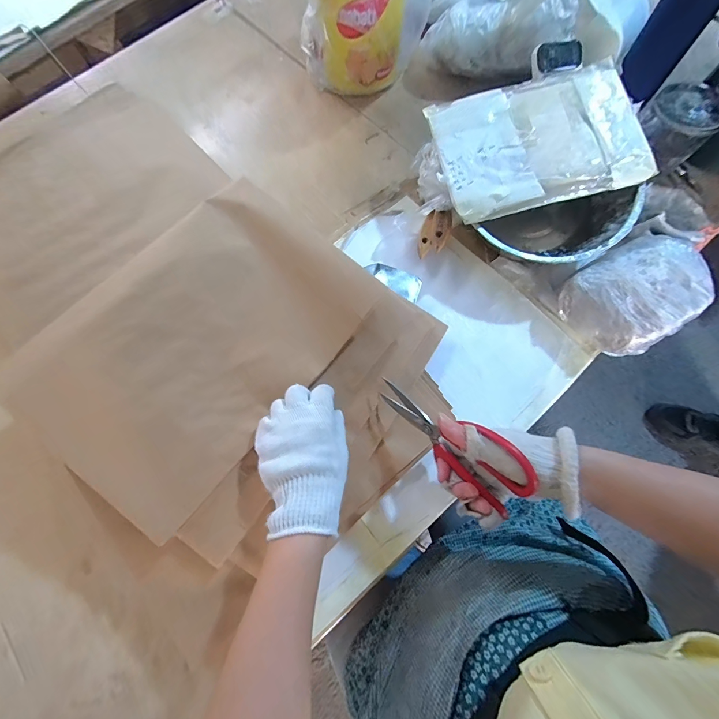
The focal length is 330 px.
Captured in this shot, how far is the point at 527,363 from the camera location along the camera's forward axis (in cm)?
43.3

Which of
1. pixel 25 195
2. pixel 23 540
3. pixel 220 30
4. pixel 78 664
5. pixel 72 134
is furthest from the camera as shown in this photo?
pixel 220 30

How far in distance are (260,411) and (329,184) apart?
0.385 m

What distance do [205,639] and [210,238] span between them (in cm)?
42.9

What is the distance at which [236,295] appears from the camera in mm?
386

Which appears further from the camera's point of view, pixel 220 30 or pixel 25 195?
pixel 220 30

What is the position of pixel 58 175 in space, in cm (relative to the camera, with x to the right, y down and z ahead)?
(-43.2, -26.4, 47.2)

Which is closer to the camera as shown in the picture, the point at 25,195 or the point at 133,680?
the point at 133,680

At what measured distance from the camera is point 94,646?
355 millimetres

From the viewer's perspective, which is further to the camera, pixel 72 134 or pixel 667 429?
pixel 667 429

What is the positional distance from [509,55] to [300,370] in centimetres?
62.9

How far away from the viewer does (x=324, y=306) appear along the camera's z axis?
0.384 m

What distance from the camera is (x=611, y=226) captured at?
418mm

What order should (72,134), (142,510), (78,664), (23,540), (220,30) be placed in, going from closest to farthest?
(142,510) → (78,664) → (23,540) → (72,134) → (220,30)

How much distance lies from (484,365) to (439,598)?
0.276m

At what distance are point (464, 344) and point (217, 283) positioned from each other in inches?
12.67

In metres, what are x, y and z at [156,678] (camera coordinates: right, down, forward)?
(-0.213, 0.335, 0.344)

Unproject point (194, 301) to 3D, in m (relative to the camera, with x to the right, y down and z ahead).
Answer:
(-0.190, -0.067, 0.377)

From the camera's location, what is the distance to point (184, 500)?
1.072ft

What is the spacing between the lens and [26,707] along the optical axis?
33.7 centimetres

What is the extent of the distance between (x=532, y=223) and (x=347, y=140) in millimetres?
334

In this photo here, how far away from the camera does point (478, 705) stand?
26.9 cm

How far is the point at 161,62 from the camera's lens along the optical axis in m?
0.605
